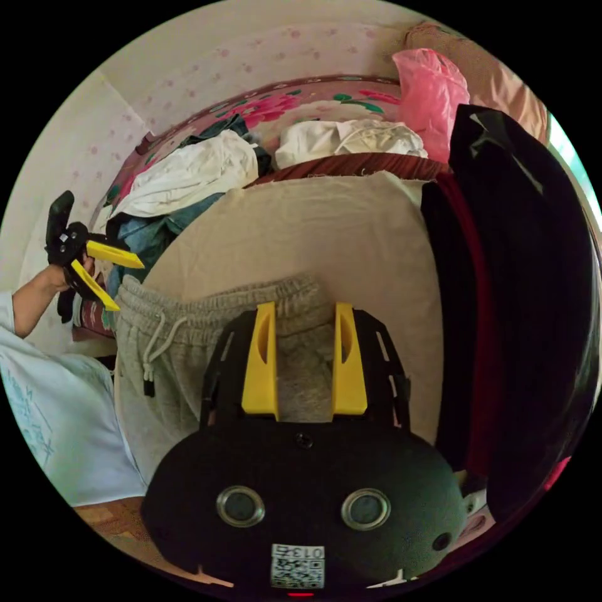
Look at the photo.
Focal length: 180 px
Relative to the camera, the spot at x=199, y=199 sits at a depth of 12 inches.
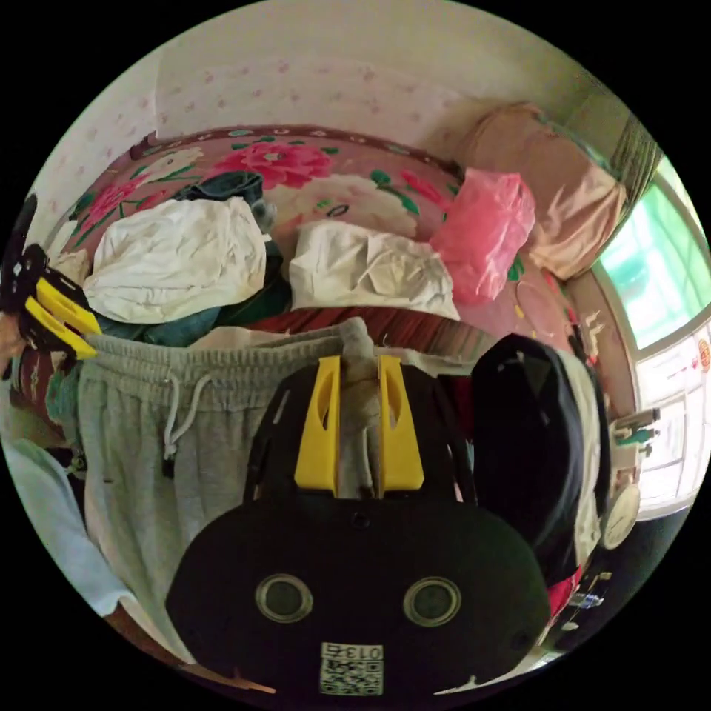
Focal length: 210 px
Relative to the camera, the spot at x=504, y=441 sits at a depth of 9 inches.
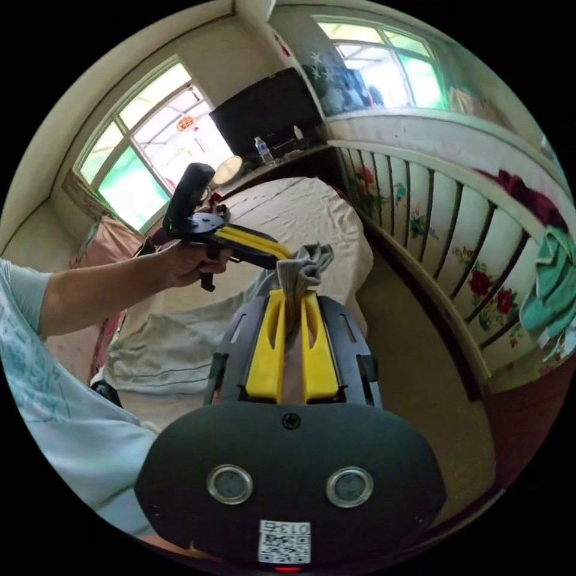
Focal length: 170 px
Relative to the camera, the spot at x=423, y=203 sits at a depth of 23 inches.
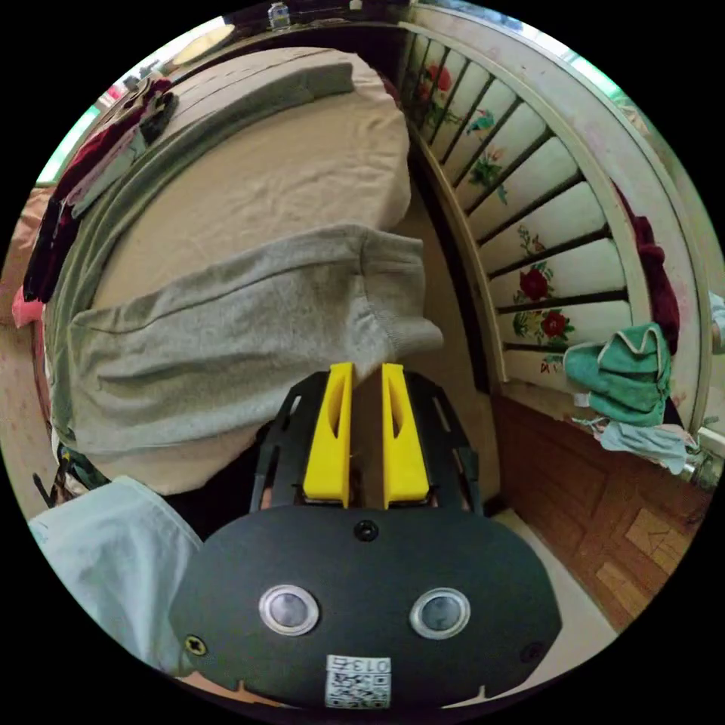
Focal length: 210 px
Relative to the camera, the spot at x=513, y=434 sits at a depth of 41 inches.
